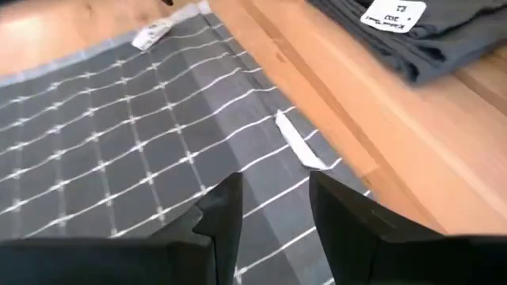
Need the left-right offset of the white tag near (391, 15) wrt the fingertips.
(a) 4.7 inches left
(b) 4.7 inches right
b

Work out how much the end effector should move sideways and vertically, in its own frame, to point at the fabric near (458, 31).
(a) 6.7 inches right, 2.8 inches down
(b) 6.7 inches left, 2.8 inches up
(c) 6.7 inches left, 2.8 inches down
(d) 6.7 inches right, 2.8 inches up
d

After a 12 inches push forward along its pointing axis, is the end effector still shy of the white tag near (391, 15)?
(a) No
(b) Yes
a

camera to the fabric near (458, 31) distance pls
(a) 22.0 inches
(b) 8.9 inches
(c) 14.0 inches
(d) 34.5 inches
b

